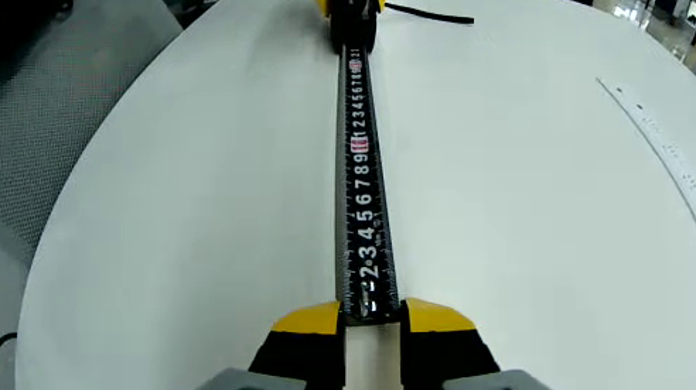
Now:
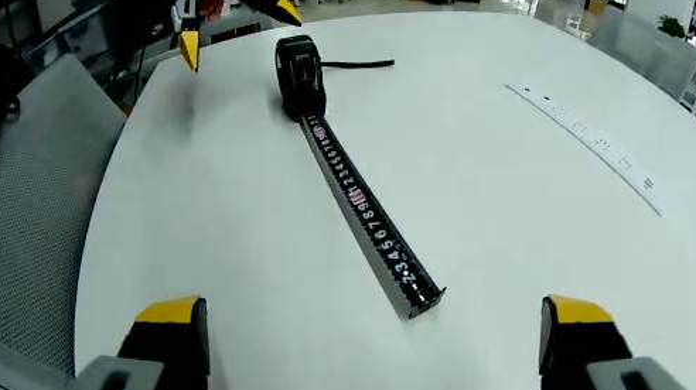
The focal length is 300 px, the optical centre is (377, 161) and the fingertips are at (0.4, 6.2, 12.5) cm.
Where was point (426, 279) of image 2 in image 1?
[389, 282]
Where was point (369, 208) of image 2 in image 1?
[367, 162]
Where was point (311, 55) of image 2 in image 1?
out of view
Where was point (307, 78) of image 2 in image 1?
[353, 2]
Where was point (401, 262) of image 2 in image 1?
[370, 245]
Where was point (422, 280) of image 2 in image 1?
[384, 281]
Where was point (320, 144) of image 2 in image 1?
[349, 78]
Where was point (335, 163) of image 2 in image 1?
[355, 100]
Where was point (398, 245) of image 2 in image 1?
[378, 221]
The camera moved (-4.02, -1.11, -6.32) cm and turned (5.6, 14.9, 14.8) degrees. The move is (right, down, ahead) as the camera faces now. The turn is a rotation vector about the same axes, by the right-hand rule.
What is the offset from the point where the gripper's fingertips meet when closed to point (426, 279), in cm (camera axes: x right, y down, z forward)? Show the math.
Same point in image 1: (389, 282)
Lens distortion: small
Corrected for the turn = (389, 282) rotated by (-5.6, -14.9, -14.8) degrees = (346, 322)
Shift in x = 346 − 426 = -80 px
Pixels from centre = 346 − 377 = -31 px
Depth = (focal length × move right − pixels from centre × move ahead) / shift = (300 × (-4.02) − (-31) × (-6.32)) / (-80) = (-1206 − 195.92) / (-80) = -1401.92 / (-80) = 17.5 cm
Right of the camera ≈ 3.1 cm
Down from the camera ≈ 7.4 cm
From the fingertips = (right, down, depth) − fingertips = (3.1, 7.4, 17.5) − (0.4, 6.2, 12.5) = (2.7, 1.2, 5.0) cm
Between the fingers? no
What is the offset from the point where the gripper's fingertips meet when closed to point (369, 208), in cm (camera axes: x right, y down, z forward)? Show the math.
Same point in image 1: (367, 162)
Lens distortion: small
Corrected for the turn = (367, 162) rotated by (-5.6, -14.9, -14.8) degrees = (291, 205)
Shift in x = 291 − 369 = -78 px
Pixels from centre = 291 − 377 = -86 px
Depth = (focal length × move right − pixels from centre × move ahead) / shift = (300 × (-4.02) − (-86) × (-6.32)) / (-78) = (-1206 − 543.52) / (-78) = -1749.52 / (-78) = 22.4 cm
Right of the camera = (x − centre x) × depth / focal length = (369 − 377) × 22.4 / 300 = -0.6 cm
Down from the camera = (y − centre y) × depth / focal length = (208 − 161) × 22.4 / 300 = 3.5 cm
From the fingertips = (right, down, depth) − fingertips = (-0.6, 3.5, 22.4) − (0.4, 6.2, 12.5) = (-1.0, -2.7, 9.9) cm
Between the fingers? no
